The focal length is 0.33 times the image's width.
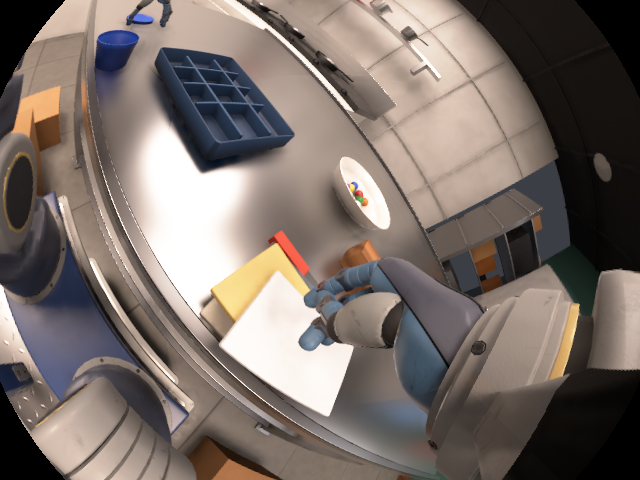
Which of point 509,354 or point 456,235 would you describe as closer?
point 509,354

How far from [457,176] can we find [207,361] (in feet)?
10.445

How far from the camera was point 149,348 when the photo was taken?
0.525m

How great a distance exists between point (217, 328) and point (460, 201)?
3.238 meters

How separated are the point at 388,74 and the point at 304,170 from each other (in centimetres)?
294.1

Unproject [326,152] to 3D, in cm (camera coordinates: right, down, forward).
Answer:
(1.6, -21.9, 49.8)

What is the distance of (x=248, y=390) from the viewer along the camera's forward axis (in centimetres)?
14.0

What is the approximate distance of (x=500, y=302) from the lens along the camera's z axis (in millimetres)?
1320

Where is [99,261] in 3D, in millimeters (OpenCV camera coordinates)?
(-1009, 98, 580)

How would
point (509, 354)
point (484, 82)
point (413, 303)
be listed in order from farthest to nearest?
point (484, 82)
point (413, 303)
point (509, 354)

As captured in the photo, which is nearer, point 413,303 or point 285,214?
point 413,303

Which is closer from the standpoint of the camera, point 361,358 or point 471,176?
point 361,358

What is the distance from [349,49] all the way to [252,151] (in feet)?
10.709

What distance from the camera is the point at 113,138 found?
13.1cm

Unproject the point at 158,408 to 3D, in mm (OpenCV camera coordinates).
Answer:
(-202, 211, 146)

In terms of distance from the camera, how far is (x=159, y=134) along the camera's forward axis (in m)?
0.180

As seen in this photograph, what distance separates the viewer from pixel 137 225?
0.414ft

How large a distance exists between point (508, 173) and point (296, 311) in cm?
337.0

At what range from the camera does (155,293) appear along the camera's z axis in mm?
135

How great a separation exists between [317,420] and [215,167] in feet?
1.087

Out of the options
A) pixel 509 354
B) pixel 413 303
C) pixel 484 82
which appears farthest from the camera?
pixel 484 82

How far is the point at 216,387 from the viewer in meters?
0.704

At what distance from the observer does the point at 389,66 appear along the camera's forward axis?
2090 mm
